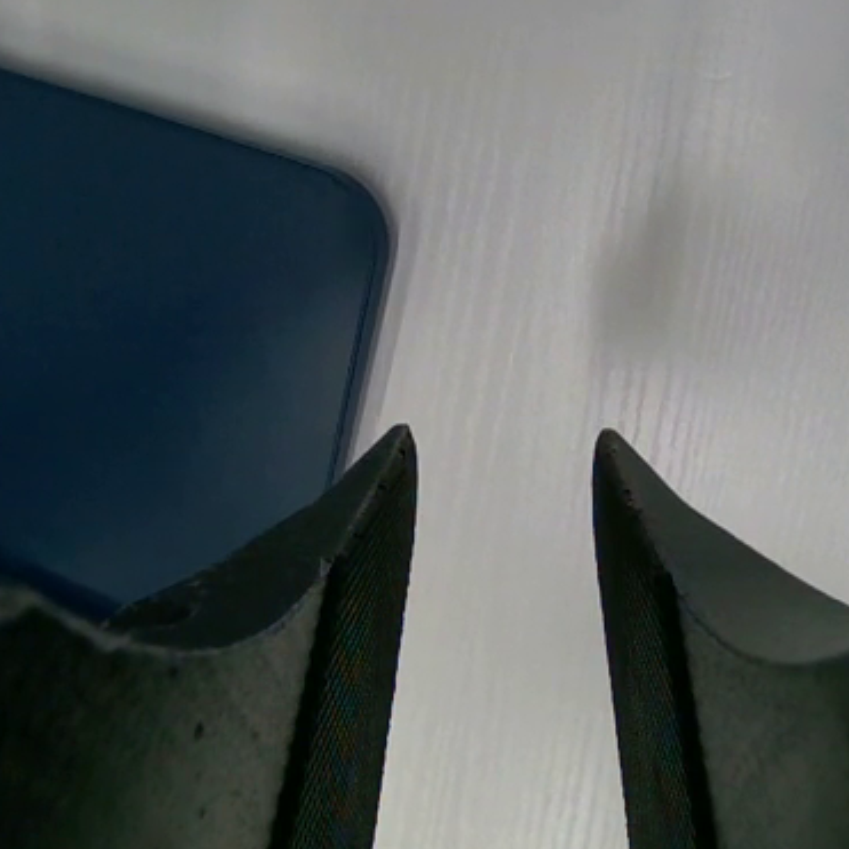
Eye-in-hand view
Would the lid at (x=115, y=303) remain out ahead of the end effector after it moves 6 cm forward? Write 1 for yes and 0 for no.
1
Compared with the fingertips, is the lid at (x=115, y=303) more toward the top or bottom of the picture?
top
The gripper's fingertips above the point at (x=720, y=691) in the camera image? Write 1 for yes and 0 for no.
1
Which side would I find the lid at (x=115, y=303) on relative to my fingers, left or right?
left
